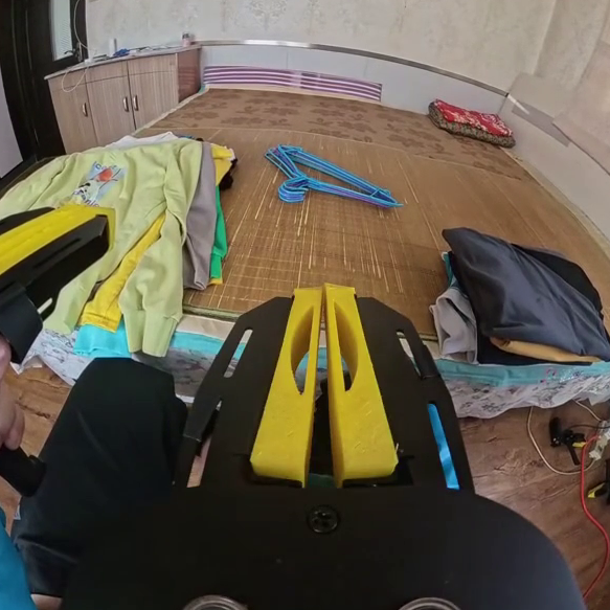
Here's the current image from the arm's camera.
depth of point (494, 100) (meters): 1.81
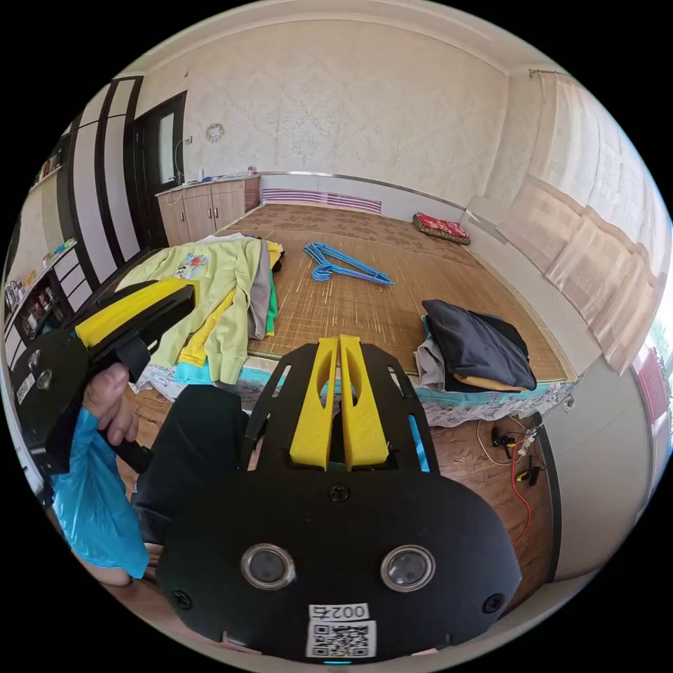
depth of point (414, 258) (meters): 1.24
